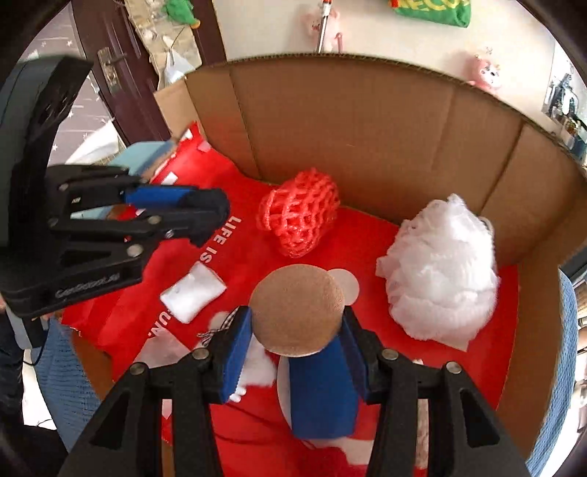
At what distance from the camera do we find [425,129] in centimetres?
10.6

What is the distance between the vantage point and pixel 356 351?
8.4 centimetres

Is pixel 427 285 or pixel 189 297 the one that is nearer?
pixel 427 285

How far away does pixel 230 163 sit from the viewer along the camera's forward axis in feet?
0.765

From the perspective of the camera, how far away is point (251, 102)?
0.504 feet

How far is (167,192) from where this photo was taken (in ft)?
0.449

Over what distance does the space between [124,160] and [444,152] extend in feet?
1.920

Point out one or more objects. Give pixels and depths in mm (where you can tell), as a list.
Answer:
- tan round foam puff (297, 312): 113 mm
- red foam net sleeve (299, 213)
- white fluffy stuffing wad (440, 279): 102 mm

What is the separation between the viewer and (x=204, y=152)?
0.221 meters

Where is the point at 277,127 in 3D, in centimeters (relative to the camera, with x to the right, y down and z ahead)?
(-1.4, -10.7, 16.7)

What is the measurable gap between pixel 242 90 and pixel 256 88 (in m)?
0.015

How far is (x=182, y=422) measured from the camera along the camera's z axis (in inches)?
1.70

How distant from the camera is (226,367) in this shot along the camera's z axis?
0.241 ft

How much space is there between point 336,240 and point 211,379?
149 millimetres

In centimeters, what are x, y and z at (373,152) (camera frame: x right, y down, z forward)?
(5.7, -7.4, 14.3)

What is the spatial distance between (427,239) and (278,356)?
12.0cm

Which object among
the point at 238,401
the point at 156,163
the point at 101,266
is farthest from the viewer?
the point at 156,163

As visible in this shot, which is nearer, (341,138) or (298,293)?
(298,293)
